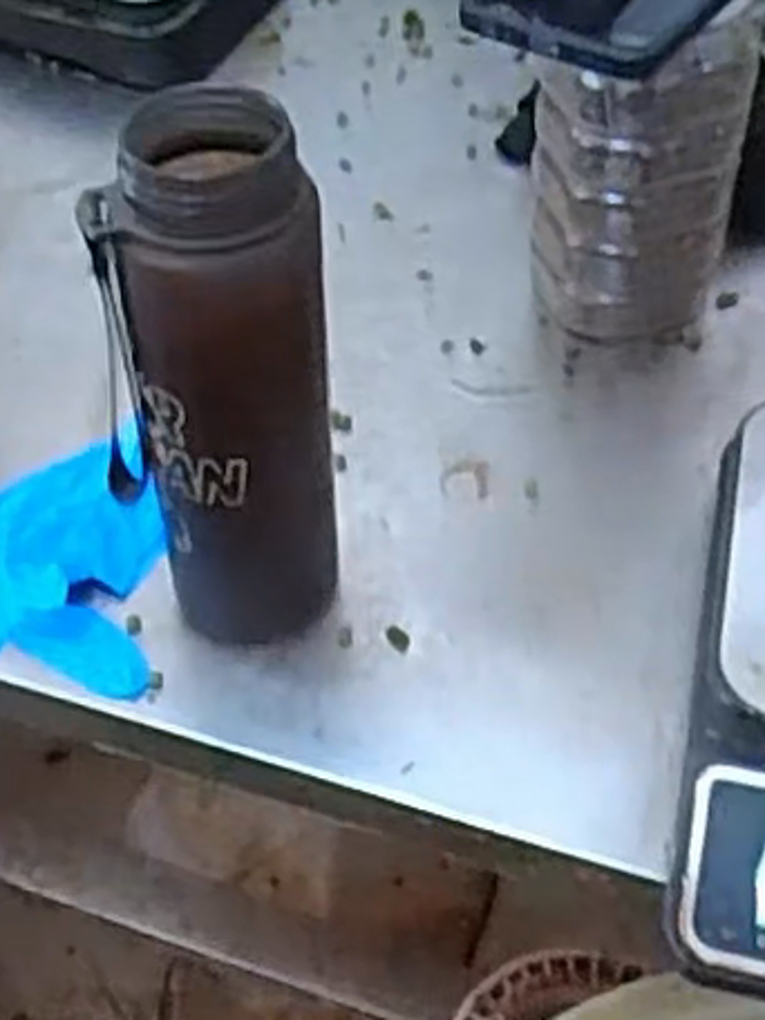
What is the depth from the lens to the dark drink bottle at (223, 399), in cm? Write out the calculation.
Edge pixels: (171, 88), (298, 635)
Real span across the view ~ 18.6 cm
Apparent span = sqrt((298 - 171)**2 + (635 - 88)**2) = 562 px
Focal length ~ 1410 px
Depth = focal length * real span / apparent span = 1410 * 18.6 / 562 = 46.7 cm
